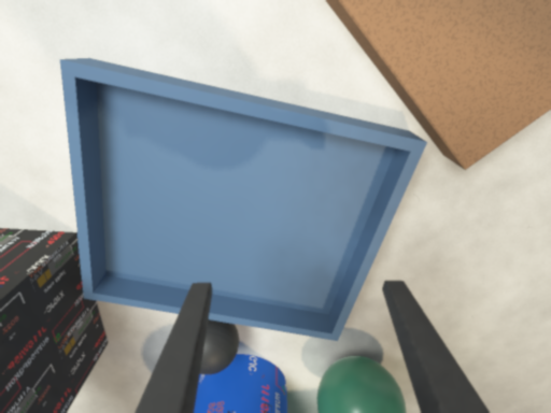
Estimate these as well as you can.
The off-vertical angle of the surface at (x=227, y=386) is 2 degrees.
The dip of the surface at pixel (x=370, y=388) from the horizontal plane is 76 degrees.
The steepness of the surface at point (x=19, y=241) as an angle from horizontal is 90 degrees.
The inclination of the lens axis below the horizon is 63 degrees.
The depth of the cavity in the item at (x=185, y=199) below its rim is 0.7 in.
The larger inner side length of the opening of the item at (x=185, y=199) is 6.5 in.
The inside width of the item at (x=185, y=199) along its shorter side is 5.4 in.
